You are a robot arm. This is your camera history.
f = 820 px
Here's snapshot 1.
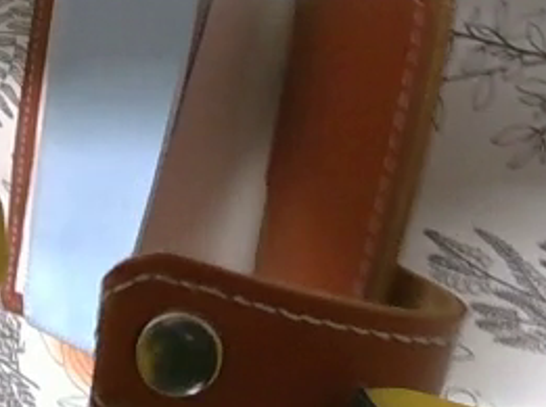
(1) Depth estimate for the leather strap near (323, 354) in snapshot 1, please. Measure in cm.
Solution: 10.1
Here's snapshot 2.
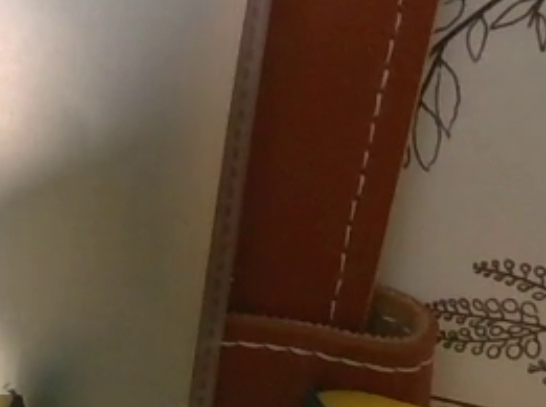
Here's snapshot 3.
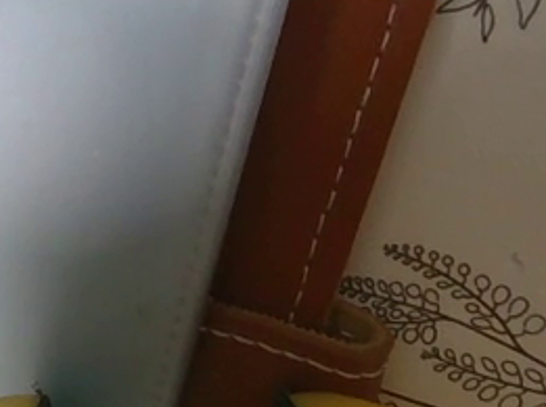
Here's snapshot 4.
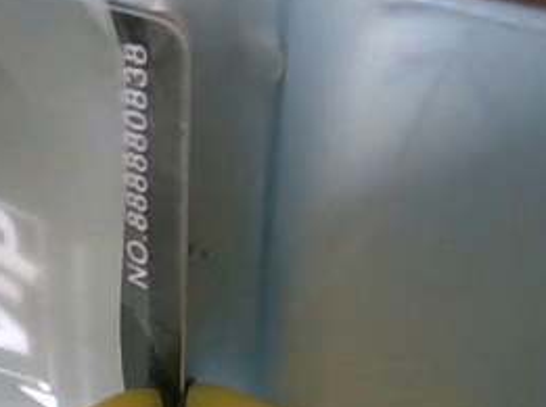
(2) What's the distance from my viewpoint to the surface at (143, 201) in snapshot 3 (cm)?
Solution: 8.2
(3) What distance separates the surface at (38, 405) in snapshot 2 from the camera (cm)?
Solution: 9.4
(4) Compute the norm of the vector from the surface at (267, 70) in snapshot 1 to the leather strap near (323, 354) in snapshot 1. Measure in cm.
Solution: 8.2
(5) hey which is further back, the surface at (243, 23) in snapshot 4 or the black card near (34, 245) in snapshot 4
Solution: black card near (34, 245) in snapshot 4
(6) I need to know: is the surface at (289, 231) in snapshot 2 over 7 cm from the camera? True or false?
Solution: True
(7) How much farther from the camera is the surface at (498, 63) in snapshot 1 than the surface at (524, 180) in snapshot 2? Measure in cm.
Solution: 7.3
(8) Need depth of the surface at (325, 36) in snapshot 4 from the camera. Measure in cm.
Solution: 7.3
